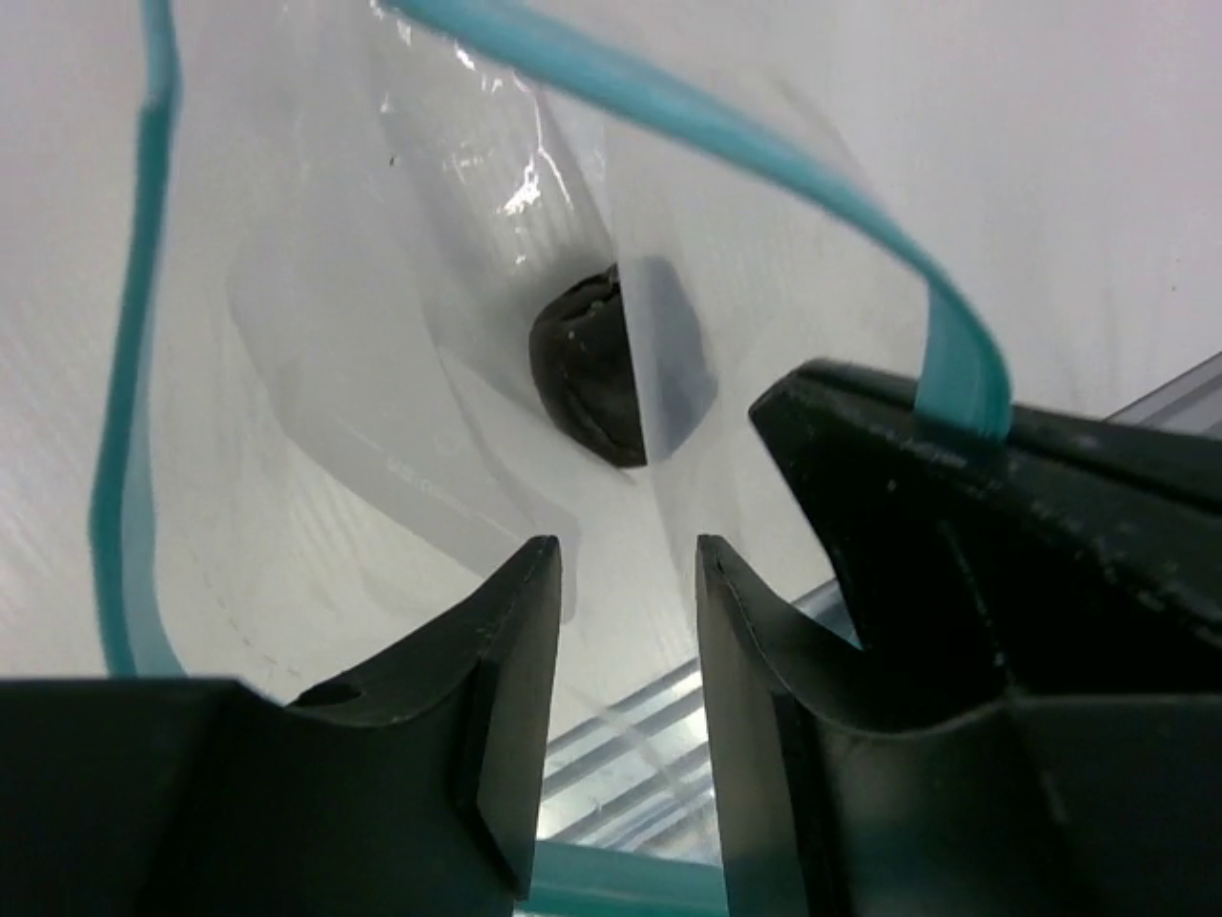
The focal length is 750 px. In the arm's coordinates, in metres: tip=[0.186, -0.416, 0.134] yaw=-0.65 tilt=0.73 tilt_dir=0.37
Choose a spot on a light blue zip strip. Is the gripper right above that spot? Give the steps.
Light blue zip strip: at (965, 383)
Spot straight below the gripper: (480, 434)
Offset right in the image ≈ 0.027 m
Offset up in the image ≈ 0.041 m
Image right, in the arm's axes = (cos(yaw), sin(yaw)) = (cos(-0.65), sin(-0.65)) = (0.796, -0.605)
Image up, in the arm's axes = (-sin(yaw), cos(yaw)) = (0.605, 0.796)
Move = offset right × image right + offset up × image up = 0.027 × (0.796, -0.605) + 0.041 × (0.605, 0.796) = (0.046, 0.016) m
New position = tip + move = (0.186, -0.416) + (0.046, 0.016) = (0.232, -0.400) m
Distance to move = √(0.046² + 0.016²) = 0.049 m
Lined up (within 0.02 m)? 0.049 ≥ 0.02, so no
